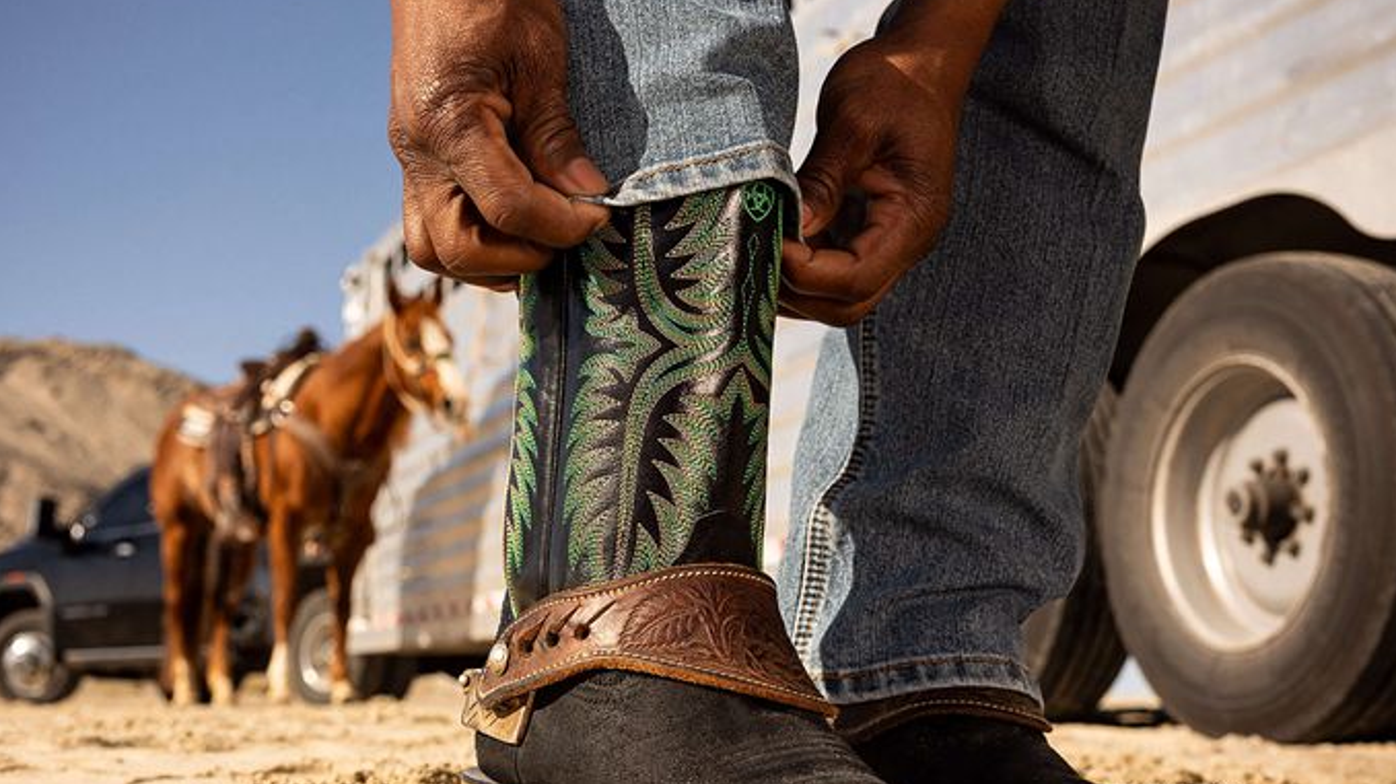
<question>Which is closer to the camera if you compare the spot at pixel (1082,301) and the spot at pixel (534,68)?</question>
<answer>the spot at pixel (534,68)</answer>
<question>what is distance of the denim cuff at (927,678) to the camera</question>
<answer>141 centimeters</answer>
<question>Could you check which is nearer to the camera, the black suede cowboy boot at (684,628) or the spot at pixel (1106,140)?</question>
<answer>the black suede cowboy boot at (684,628)</answer>
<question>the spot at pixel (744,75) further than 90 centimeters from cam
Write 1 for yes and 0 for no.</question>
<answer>1</answer>
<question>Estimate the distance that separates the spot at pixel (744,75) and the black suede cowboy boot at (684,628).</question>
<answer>29 centimeters</answer>
